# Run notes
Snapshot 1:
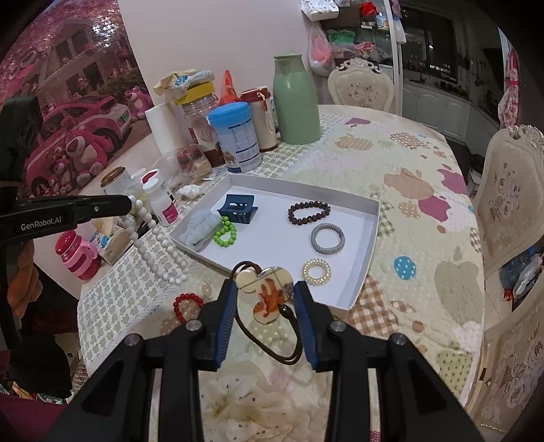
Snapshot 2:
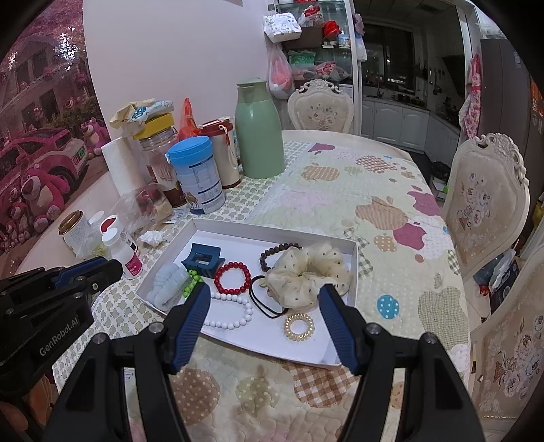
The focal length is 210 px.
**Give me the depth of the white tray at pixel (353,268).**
The camera is 30.7 cm from the white tray at pixel (353,268).

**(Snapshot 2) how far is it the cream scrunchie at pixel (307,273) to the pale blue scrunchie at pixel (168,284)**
22.1 cm

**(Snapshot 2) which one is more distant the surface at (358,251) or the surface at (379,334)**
It's the surface at (358,251).

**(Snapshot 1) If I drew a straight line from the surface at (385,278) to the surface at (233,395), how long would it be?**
Straight line: 25.3 cm.

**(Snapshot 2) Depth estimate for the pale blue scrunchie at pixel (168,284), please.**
Around 31.0 cm.

